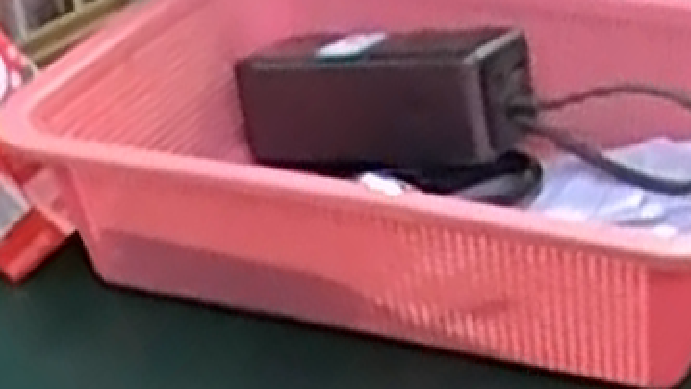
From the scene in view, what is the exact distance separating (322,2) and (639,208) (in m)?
0.193

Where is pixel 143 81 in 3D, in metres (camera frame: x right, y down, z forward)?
(-0.088, -0.049, 0.668)

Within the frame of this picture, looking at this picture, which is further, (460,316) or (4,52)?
(4,52)

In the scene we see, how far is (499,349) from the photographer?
54.3 cm

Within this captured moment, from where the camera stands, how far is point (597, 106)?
0.683m

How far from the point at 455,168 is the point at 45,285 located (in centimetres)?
17.2

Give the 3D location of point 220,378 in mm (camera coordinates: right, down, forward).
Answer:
(-46, 67, 562)

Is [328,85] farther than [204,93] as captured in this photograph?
No

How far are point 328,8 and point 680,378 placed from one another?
0.878ft

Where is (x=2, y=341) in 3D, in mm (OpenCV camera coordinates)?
(-130, 56, 588)

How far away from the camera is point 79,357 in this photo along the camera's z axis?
0.579m

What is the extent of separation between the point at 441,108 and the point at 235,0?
0.140m

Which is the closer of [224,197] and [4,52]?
[224,197]

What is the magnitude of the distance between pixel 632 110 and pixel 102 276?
0.245 metres

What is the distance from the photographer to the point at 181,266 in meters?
0.584

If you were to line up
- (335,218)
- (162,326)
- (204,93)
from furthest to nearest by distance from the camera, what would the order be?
1. (204,93)
2. (162,326)
3. (335,218)

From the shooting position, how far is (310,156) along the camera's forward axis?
26.00 inches

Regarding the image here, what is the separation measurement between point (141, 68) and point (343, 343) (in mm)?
175

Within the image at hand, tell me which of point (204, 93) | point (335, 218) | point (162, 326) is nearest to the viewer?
point (335, 218)

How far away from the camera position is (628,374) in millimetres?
531

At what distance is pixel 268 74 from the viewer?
0.656 m

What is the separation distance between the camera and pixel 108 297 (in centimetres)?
60.9

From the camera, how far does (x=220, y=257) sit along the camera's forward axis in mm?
571
